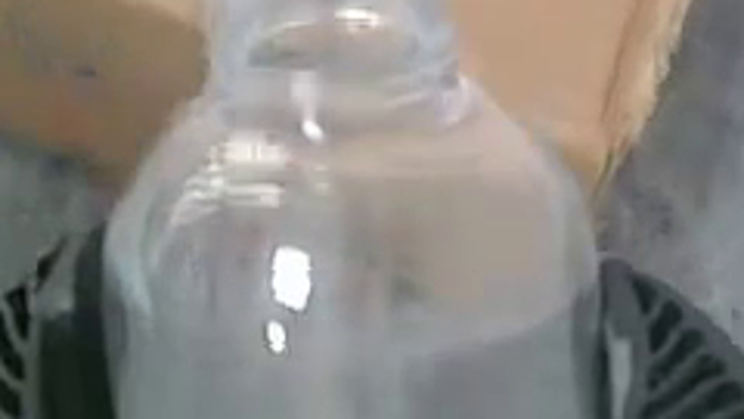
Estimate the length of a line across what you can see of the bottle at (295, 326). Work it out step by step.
Physical size ~ 4.2 cm
Edge pixels: (109, 323), (592, 333)
Size in the image = sqrt((592 - 109)**2 + (333 - 323)**2) = 483 px
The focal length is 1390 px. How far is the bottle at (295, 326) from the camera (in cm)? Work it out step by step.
Distance from the camera = focal length * physical size / size in the image = 1390 * 4.2 / 483 = 12.1 cm
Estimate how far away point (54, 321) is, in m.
0.118
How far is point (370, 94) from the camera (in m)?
0.126
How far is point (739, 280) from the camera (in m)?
0.237
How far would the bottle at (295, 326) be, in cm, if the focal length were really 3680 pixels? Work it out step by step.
Distance from the camera = focal length * physical size / size in the image = 3680 * 4.2 / 483 = 32.0 cm
